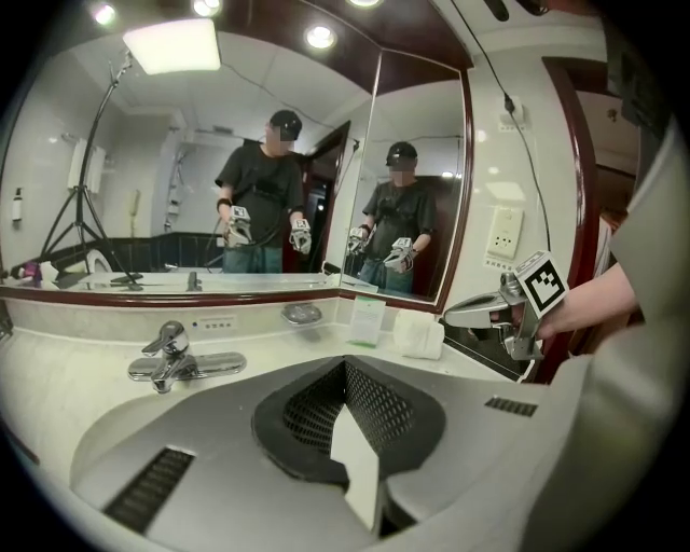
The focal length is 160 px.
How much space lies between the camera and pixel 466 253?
18.14 inches

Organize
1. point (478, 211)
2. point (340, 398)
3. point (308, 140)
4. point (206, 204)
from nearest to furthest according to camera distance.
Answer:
point (340, 398) < point (478, 211) < point (308, 140) < point (206, 204)

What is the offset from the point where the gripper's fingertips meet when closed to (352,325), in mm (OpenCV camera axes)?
(25, 101, 360)

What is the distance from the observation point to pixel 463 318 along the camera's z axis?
0.682 feet

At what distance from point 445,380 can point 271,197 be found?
1059 millimetres

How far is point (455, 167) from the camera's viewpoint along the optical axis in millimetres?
443

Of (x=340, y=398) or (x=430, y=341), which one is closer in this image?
(x=340, y=398)

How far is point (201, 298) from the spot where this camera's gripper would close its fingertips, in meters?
0.385

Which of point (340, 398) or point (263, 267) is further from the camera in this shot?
point (263, 267)

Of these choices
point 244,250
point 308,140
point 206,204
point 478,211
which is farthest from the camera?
point 206,204

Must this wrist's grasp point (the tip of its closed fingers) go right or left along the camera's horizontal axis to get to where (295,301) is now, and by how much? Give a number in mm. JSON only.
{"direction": "left", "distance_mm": 137}

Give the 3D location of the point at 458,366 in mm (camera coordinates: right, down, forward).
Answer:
(363, 286, 394)

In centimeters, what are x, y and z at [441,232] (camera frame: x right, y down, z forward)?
(35.0, -14.4, 50.1)

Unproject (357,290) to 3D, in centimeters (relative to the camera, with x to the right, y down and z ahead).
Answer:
(5.5, 5.8, 54.1)

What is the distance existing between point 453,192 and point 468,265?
0.257m

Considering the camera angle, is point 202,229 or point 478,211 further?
point 202,229

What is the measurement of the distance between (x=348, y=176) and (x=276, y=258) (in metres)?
0.704

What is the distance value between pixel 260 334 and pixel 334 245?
786 millimetres

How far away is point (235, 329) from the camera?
0.370m

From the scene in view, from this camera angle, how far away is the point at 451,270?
0.494m

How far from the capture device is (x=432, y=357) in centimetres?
41.4

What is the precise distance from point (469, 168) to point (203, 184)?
2545 mm

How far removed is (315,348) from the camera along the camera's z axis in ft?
1.376

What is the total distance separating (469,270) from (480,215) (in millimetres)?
185

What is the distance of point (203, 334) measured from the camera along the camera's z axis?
0.321m

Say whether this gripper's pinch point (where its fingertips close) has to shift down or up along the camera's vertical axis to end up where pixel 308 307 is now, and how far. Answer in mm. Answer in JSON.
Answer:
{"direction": "down", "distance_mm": 47}

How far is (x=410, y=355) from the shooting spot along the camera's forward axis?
16.77 inches
